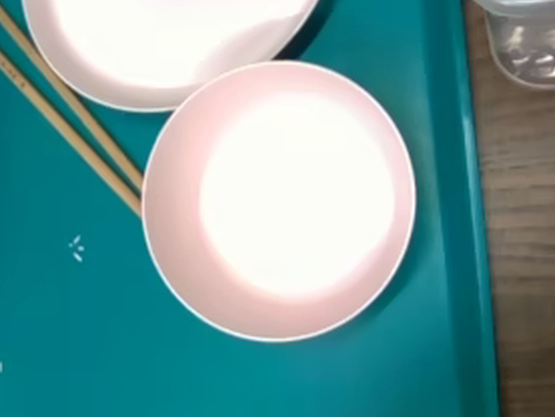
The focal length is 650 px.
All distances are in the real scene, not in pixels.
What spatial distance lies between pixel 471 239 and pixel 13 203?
0.256 metres

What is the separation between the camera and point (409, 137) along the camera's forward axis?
0.316 m

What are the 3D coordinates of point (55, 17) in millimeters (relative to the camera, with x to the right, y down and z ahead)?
(-130, -112, 365)

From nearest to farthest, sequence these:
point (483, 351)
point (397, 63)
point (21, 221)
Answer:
point (483, 351)
point (397, 63)
point (21, 221)

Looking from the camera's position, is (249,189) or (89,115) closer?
(249,189)

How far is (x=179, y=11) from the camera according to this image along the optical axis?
1.150 ft

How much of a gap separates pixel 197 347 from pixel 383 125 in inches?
5.72

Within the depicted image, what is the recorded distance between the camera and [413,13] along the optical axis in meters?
0.319

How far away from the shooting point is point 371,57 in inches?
12.72

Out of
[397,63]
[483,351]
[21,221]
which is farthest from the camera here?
[21,221]

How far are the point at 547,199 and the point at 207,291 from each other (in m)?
0.152

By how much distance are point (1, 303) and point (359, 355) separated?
8.49 inches

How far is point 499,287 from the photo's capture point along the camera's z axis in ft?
0.997

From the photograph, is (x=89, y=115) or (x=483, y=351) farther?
(x=89, y=115)

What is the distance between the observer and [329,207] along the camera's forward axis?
1.049 ft

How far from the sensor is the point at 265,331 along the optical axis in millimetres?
293

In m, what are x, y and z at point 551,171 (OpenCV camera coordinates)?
(0.113, -0.015, 0.302)

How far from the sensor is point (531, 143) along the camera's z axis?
11.98 inches

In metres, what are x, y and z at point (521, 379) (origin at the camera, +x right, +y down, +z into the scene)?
(0.101, 0.073, 0.299)

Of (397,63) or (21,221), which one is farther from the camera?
(21,221)

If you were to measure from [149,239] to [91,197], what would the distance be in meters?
0.082

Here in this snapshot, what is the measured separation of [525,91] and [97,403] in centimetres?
26.5

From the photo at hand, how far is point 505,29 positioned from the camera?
292 mm
